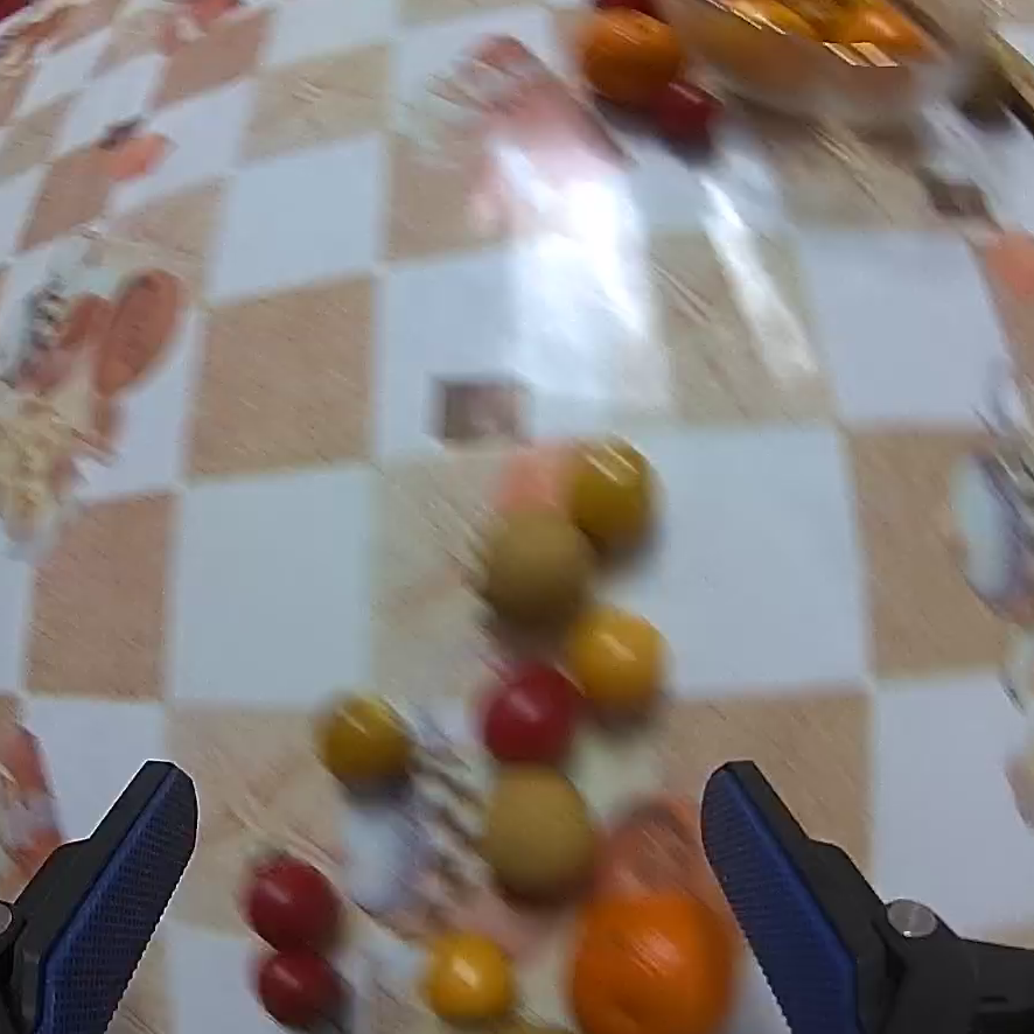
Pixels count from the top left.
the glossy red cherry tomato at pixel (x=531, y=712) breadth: 2.1 cm
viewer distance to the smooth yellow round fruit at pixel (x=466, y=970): 14.7 cm
